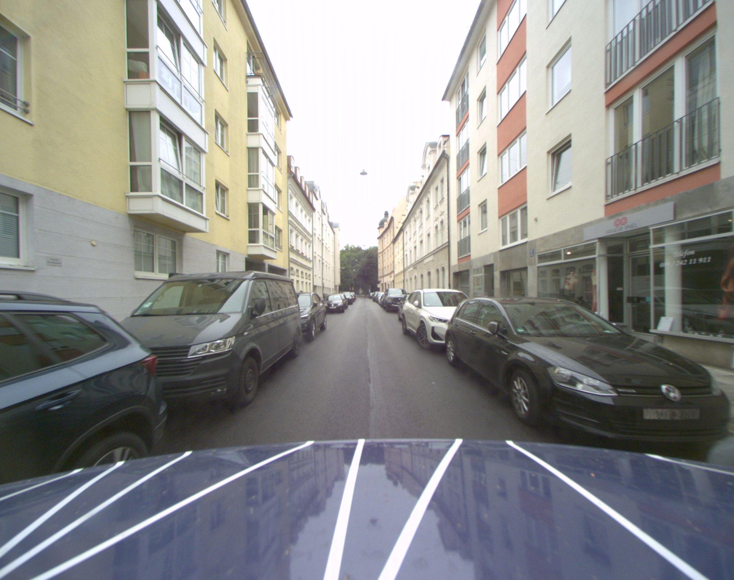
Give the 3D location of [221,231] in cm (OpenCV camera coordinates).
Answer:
(-577, -230, 1133)

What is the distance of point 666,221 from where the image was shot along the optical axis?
18.6ft

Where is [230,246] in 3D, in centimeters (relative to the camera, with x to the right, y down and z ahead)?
(-578, -183, 1216)

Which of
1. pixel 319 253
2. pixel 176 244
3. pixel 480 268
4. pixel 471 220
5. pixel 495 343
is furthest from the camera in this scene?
pixel 319 253

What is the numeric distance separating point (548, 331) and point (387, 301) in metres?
17.6

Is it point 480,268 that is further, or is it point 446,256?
point 446,256

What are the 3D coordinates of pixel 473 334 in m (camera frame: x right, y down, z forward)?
(1.78, 0.75, 4.86)

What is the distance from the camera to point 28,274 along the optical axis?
4802mm

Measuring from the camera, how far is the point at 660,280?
6.46m

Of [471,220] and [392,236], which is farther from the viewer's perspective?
[392,236]

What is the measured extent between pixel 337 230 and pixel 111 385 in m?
54.8

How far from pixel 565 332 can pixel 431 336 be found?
9.48 feet

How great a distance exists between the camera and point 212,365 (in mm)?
3544

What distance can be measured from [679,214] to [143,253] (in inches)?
471

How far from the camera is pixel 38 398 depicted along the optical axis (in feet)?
5.02

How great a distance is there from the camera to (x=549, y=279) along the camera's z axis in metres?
9.90

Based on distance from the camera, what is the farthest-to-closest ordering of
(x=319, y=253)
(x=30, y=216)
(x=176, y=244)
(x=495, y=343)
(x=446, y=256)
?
(x=319, y=253), (x=446, y=256), (x=176, y=244), (x=30, y=216), (x=495, y=343)

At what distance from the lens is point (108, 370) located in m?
1.98

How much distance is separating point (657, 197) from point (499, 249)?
682cm

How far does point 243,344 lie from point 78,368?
2275mm

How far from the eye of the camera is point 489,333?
496 centimetres

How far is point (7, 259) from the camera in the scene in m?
4.72
